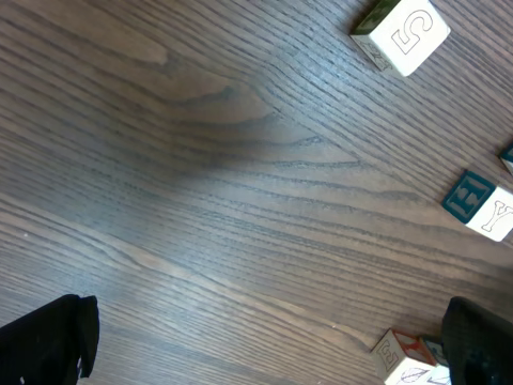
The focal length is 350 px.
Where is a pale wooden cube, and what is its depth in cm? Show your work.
Pixel: (486, 208)
Edges: (471, 229), (497, 186)
Span in pixels = sqrt((497 - 471)**2 + (229 - 186)**2) = 50 px
Actual span ~ 3.0 cm
Depth = focal length * actual span / span in pixels = 350 * 3.0 / 50 = 21.0 cm
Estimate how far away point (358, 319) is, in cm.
27.9
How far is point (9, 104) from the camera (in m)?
0.188
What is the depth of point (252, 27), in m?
0.185
